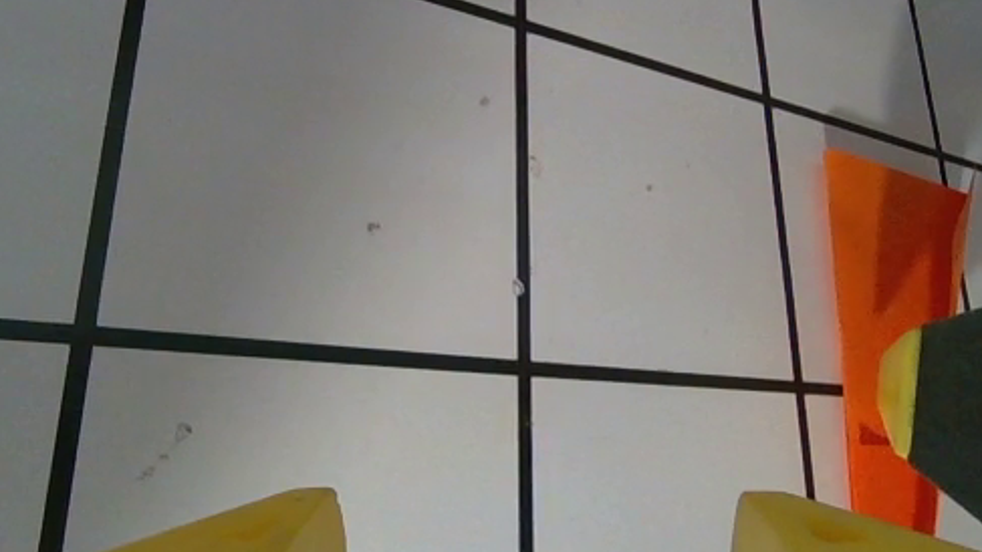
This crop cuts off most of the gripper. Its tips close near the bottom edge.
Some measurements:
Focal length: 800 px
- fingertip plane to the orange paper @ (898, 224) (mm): 200
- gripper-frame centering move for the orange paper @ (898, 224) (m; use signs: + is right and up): 0.137, -0.054
